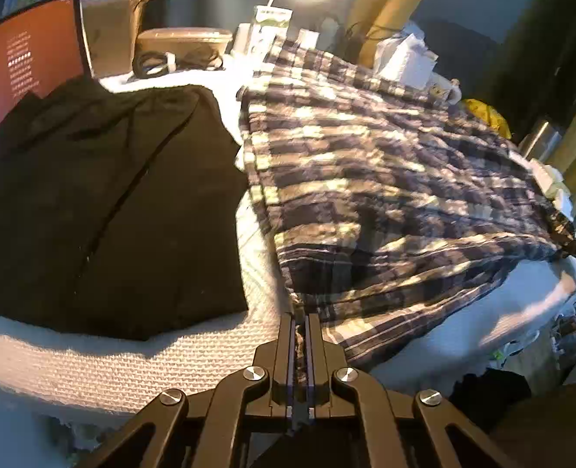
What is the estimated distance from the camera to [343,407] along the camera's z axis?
0.065m

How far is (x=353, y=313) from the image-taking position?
0.435ft

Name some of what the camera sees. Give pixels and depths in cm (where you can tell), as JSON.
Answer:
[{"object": "lit monitor", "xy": [20, 63]}, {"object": "folded black garment", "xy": [85, 206], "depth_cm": 12.5}, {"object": "white textured cloth", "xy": [107, 358], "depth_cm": 9.3}]

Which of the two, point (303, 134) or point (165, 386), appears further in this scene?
point (303, 134)

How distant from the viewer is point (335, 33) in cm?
43.5

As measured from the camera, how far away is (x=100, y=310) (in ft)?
0.325

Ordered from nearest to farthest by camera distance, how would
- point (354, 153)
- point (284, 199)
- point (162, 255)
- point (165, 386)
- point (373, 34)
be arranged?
point (165, 386)
point (162, 255)
point (284, 199)
point (354, 153)
point (373, 34)

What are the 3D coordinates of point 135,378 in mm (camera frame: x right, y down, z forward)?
(-70, 63, 92)

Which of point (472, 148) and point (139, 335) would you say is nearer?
point (139, 335)

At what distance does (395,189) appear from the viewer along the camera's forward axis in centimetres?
19.1

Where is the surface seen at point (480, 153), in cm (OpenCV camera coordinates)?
(29.7, -13.3, 32.4)

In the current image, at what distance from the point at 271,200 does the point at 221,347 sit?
95 millimetres

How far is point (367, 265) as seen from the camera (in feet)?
0.498

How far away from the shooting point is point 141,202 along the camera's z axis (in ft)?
0.457

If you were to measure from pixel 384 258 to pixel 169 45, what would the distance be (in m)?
0.429

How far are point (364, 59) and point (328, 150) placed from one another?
0.474 meters

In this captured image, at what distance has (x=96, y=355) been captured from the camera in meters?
0.092

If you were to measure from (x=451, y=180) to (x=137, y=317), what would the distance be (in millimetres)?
286
